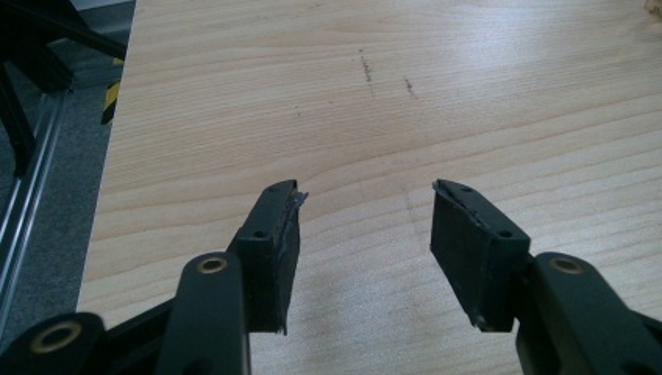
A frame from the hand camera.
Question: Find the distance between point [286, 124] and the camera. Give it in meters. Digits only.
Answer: 0.183

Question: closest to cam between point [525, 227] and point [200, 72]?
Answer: point [525, 227]

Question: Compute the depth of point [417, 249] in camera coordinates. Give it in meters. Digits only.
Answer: 0.142

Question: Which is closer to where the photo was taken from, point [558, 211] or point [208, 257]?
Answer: point [208, 257]

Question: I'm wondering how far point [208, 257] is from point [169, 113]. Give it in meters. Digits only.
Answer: 0.151

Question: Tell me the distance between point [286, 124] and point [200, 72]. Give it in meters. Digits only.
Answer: 0.073

